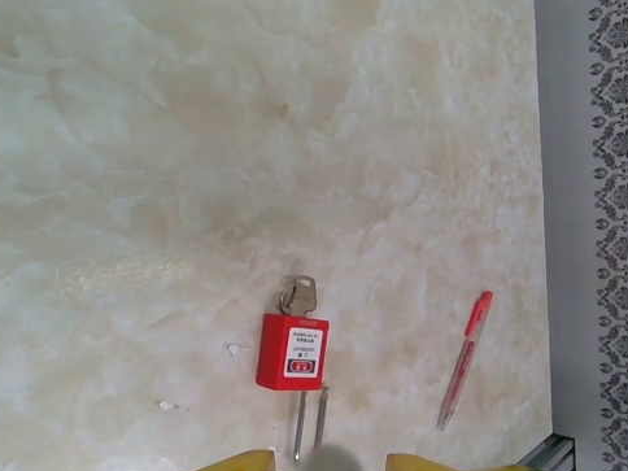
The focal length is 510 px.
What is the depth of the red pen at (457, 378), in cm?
49.9
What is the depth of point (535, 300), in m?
0.59
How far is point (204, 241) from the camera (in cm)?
29.0
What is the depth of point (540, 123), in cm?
63.4
